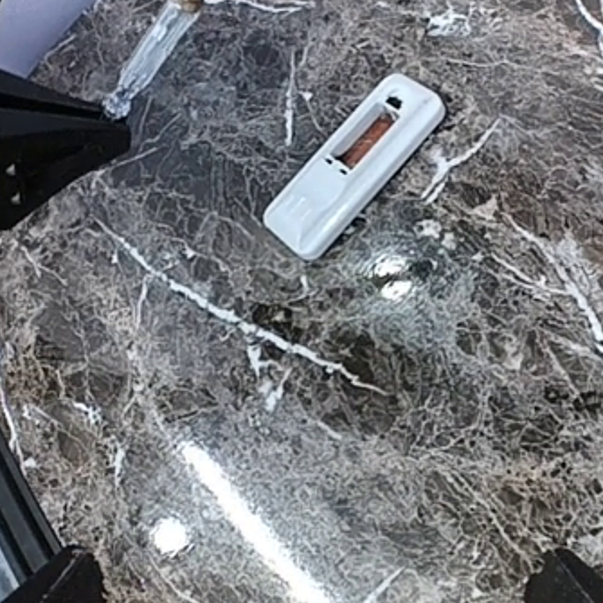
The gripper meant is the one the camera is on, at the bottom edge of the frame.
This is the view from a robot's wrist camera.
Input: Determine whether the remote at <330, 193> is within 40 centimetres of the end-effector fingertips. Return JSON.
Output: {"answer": true}
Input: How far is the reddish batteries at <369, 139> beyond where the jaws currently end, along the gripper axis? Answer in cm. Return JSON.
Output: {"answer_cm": 31.4}
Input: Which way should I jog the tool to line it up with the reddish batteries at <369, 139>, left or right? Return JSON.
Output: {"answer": "right"}
